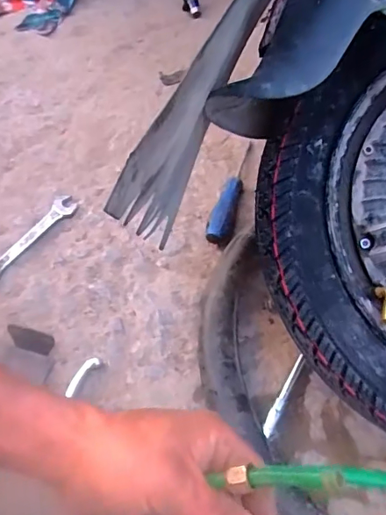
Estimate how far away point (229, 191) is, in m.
0.623
